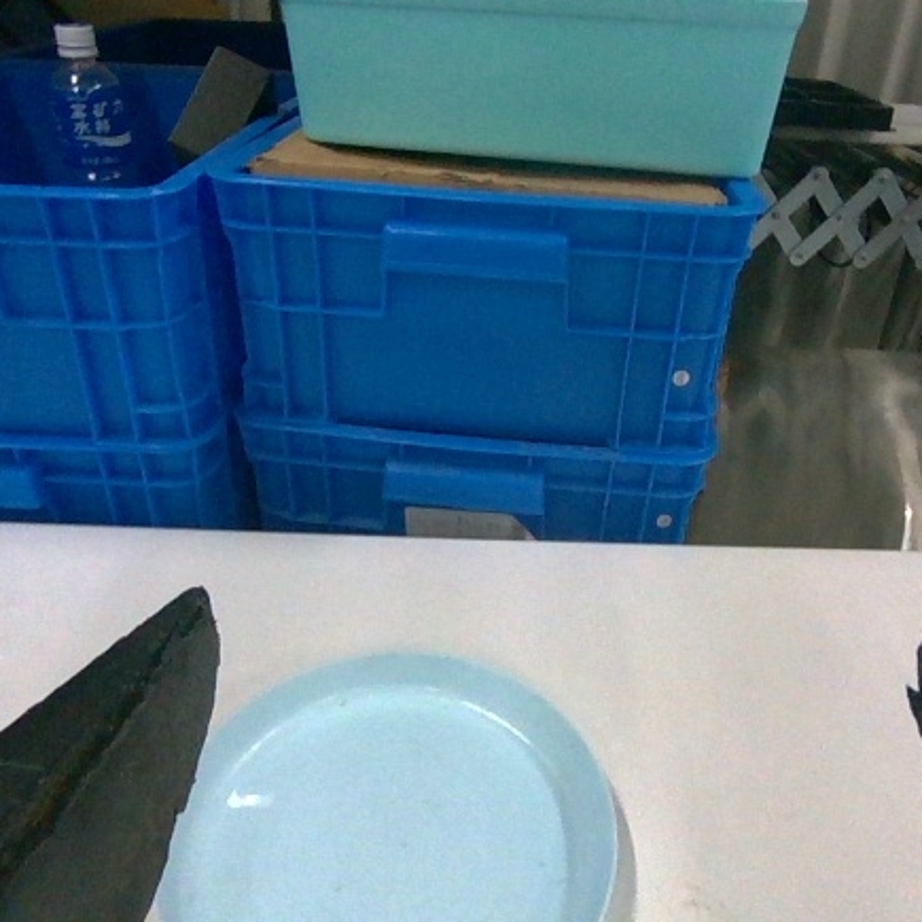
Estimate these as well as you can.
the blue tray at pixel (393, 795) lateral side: left
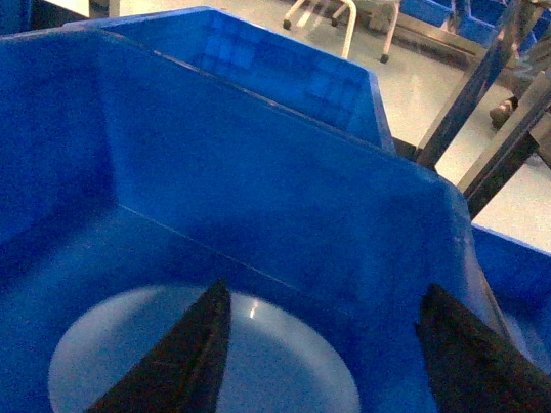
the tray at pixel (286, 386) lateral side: left
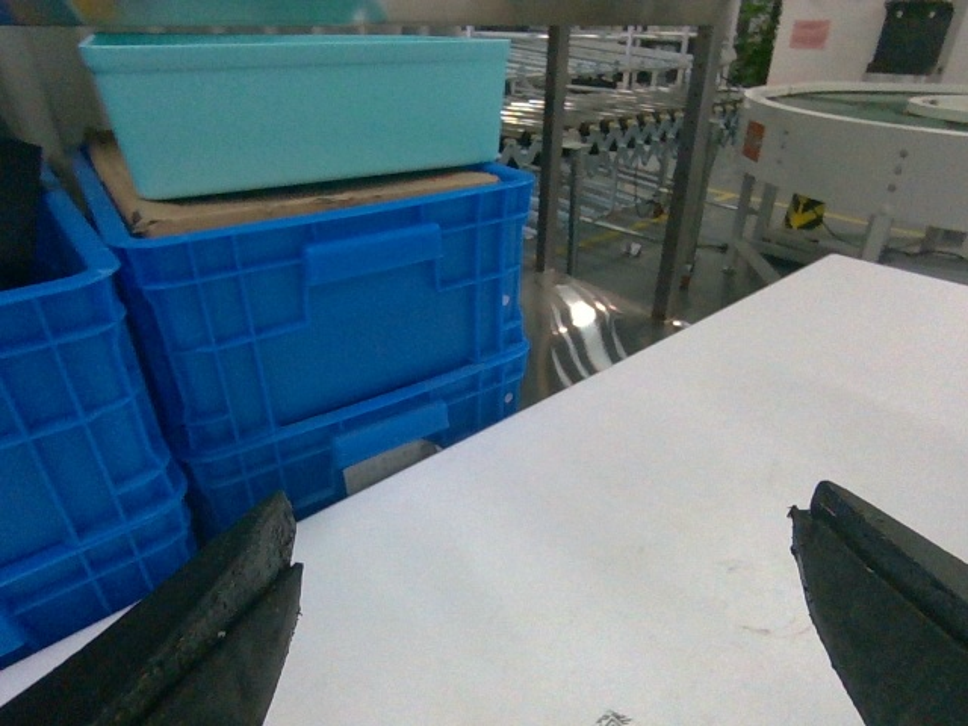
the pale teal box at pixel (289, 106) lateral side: left
